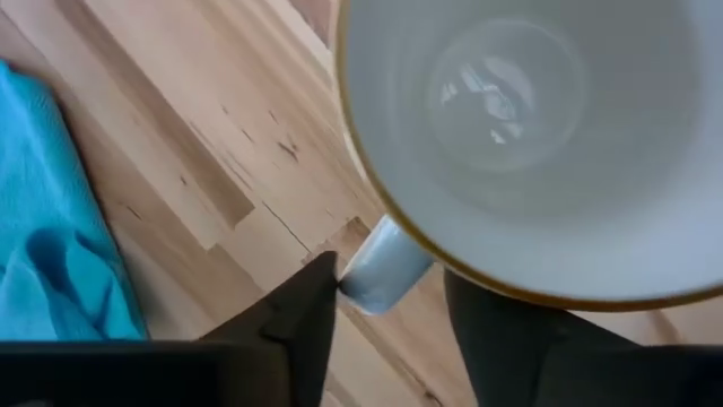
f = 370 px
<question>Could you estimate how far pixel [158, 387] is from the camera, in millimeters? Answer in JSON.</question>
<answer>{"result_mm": 35}</answer>
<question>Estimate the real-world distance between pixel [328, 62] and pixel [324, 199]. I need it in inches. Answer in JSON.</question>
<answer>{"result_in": 2.8}</answer>
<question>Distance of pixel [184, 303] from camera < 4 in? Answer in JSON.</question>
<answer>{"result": false}</answer>
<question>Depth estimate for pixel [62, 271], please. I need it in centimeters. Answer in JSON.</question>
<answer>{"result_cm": 21.1}</answer>
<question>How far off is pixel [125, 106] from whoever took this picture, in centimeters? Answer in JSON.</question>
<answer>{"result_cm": 21.3}</answer>
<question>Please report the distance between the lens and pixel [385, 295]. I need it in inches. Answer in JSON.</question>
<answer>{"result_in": 3.6}</answer>
